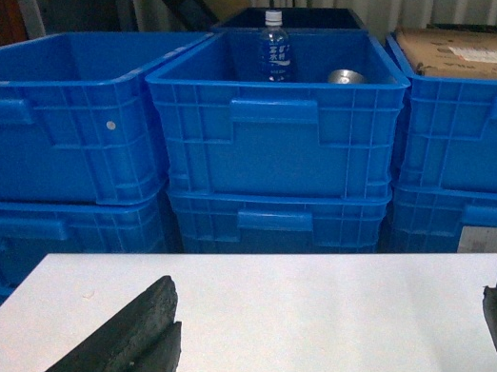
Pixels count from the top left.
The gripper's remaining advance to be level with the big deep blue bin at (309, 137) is 37 centimeters.
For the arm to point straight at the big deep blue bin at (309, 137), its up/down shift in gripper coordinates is 11 centimeters down.
